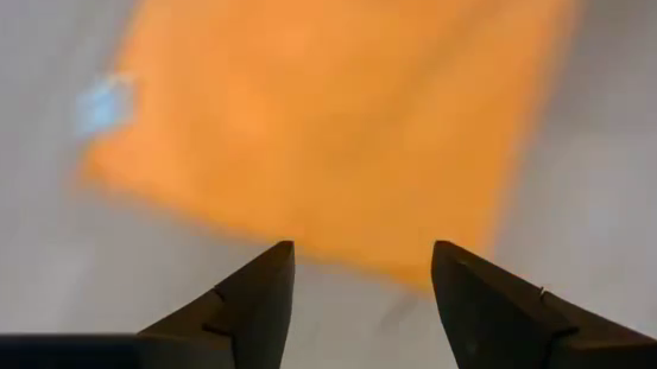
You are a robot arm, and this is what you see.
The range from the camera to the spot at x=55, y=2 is 167 mm.
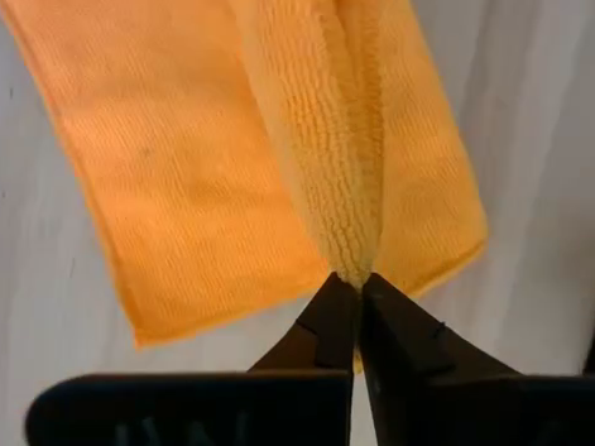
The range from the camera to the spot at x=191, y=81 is 180 mm.
